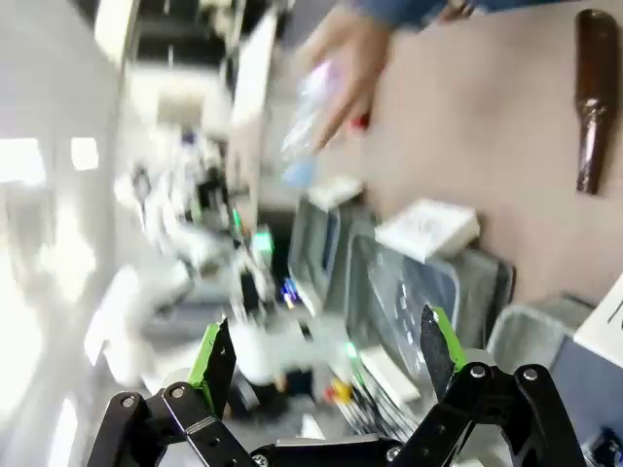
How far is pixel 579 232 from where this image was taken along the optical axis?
312 mm

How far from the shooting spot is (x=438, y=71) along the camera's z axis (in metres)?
0.529

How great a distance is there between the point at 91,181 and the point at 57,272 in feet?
4.988

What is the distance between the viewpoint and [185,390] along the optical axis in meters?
0.102

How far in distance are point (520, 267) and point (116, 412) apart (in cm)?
44.5

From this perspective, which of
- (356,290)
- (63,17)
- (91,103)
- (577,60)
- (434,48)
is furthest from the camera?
(91,103)

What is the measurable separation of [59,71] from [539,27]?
412.2cm

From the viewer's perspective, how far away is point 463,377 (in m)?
0.099

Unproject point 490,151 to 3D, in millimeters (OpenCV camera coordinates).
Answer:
(248, -124, 439)

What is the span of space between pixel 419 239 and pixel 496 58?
0.288 meters

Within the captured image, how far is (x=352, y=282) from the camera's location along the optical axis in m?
0.648

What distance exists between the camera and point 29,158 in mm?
2398

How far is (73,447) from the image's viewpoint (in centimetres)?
263.1

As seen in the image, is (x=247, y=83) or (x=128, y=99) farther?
(x=128, y=99)

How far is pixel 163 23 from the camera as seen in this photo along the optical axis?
16.176ft

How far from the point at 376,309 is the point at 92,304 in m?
4.541

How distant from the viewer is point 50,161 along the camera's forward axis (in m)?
2.838

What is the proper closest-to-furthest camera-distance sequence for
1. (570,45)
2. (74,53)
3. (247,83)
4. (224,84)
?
(570,45) < (247,83) < (74,53) < (224,84)

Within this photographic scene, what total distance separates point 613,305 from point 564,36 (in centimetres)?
31.6

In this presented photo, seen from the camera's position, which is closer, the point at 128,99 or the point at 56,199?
the point at 56,199

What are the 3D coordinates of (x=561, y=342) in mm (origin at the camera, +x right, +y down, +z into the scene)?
(279, 115, 316)

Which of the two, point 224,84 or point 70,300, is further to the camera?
point 224,84

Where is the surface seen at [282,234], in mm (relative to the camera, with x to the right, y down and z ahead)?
(-168, -31, 2043)
